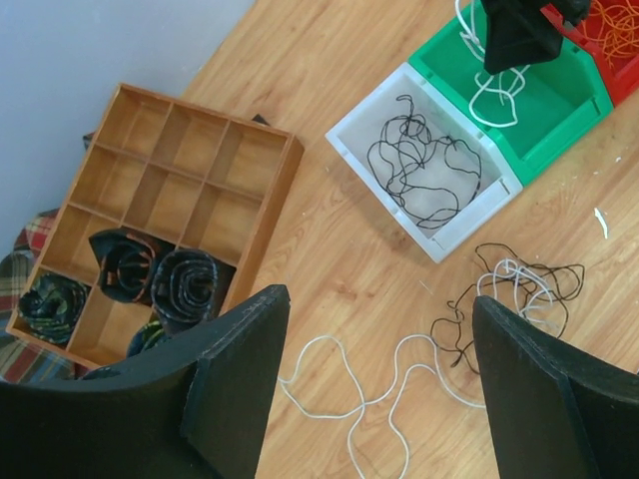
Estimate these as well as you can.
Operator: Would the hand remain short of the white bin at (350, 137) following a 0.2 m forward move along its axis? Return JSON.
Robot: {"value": true}
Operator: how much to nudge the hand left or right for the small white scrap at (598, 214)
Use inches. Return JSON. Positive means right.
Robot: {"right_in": 8.8}
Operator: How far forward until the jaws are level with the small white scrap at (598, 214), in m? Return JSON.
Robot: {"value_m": 0.234}
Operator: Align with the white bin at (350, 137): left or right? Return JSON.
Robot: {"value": "left"}
